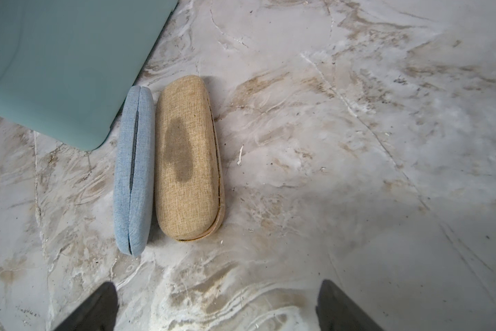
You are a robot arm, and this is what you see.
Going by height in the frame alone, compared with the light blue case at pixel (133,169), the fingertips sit lower.
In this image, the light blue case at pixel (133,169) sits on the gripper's left.
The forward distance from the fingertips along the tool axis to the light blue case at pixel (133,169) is 11.4 cm.
